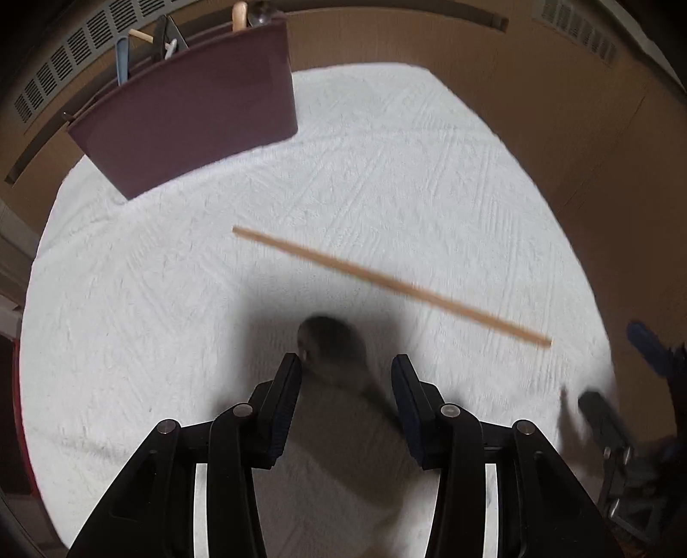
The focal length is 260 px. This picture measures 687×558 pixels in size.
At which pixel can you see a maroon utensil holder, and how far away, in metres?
(189, 116), 0.135 metres

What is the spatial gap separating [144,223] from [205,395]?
0.480 feet

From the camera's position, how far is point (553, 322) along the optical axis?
5.06 inches

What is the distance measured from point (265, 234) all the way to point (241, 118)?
98 mm

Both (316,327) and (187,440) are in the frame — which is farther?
(316,327)

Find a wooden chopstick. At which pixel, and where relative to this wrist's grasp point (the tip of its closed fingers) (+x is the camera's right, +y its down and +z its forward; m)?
(391,286), offset (0.025, -0.037, 0.010)

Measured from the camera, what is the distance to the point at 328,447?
4.35 inches

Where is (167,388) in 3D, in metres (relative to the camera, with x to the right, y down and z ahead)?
(-0.102, 0.057, 0.120)

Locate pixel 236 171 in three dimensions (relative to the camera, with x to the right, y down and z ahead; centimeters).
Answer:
(-8.3, -9.1, 17.7)

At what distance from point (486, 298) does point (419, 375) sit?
2.33 inches

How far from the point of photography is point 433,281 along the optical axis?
5.55 inches

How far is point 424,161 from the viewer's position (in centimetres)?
17.5

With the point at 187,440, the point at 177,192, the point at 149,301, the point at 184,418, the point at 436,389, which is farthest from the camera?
the point at 177,192

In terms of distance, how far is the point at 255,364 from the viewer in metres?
0.126

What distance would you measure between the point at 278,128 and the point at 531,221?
207 mm

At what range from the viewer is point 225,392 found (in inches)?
4.74

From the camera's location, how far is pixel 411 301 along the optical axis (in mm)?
137

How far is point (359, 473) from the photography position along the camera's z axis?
105 millimetres

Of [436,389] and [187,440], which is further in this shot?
[436,389]
